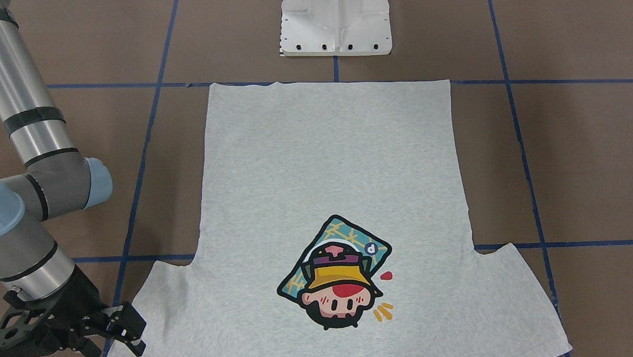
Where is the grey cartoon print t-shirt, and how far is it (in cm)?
(335, 268), 81.4 cm
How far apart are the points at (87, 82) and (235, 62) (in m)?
0.324
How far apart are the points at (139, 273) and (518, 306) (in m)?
0.702
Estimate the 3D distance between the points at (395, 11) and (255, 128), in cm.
47.3
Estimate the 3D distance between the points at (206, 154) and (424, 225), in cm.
47.2
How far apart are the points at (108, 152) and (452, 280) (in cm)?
74.2
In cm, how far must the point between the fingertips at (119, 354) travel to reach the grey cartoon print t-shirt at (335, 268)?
37.5
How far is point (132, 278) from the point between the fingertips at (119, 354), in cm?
14.8
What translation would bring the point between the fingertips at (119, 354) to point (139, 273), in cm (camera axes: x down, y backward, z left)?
-11.0, -10.7, 2.4
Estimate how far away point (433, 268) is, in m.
0.824
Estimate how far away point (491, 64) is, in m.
1.050
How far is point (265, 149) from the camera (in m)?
0.919
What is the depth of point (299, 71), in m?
1.013
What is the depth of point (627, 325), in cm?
80.0
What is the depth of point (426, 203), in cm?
87.9
